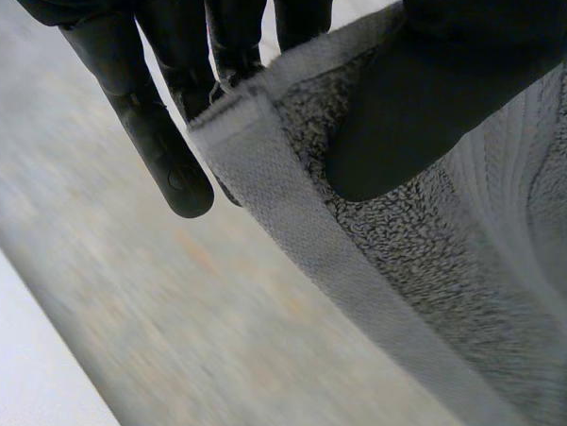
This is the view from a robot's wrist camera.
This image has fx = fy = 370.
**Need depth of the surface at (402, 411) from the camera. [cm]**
about 42.0 centimeters

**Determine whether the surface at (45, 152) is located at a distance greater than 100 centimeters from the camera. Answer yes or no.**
no

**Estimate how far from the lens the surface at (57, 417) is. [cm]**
about 49.3 centimeters

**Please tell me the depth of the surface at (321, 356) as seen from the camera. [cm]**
about 45.8 centimeters

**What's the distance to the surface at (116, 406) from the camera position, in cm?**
about 48.8 centimeters

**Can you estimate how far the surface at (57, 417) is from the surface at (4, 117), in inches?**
about 21.9 inches

